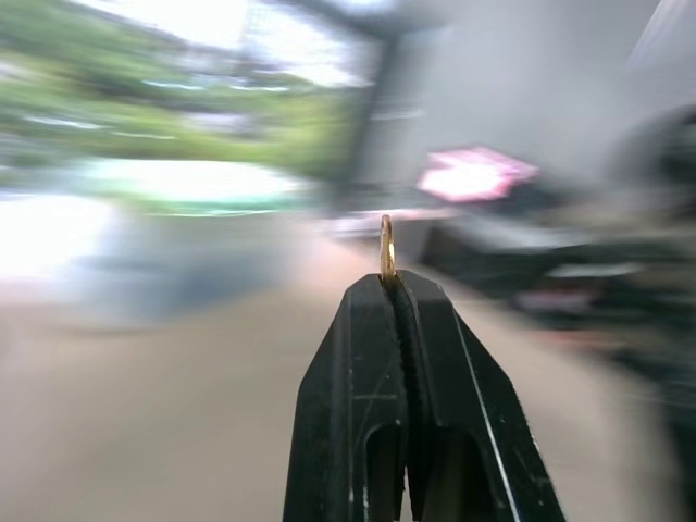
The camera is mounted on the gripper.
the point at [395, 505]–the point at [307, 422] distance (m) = 0.02
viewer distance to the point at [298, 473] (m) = 0.06
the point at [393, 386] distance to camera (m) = 0.06
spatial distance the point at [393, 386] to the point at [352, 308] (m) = 0.02
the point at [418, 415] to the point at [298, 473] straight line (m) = 0.02
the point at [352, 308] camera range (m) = 0.08
